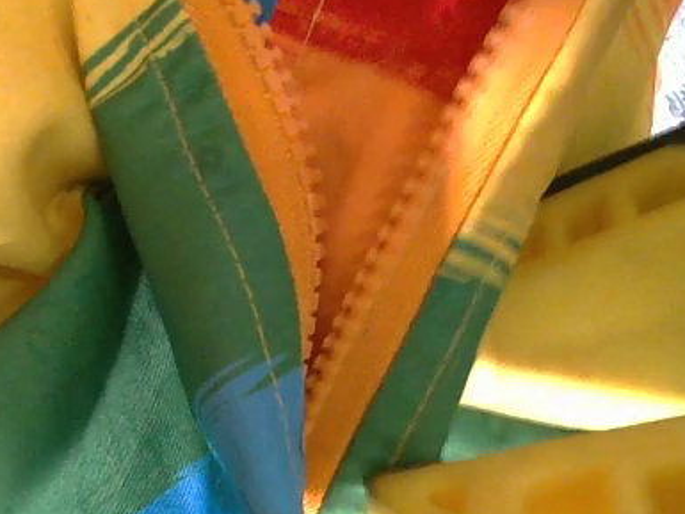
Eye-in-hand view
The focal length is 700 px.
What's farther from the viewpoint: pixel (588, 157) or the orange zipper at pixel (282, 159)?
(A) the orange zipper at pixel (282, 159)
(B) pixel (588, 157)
B

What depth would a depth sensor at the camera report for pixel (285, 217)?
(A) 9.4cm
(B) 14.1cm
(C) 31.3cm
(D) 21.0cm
A

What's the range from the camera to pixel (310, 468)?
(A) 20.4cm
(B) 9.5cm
B

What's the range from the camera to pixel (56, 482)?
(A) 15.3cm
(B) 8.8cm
B

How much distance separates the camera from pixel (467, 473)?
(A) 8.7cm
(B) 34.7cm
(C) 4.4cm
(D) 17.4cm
A

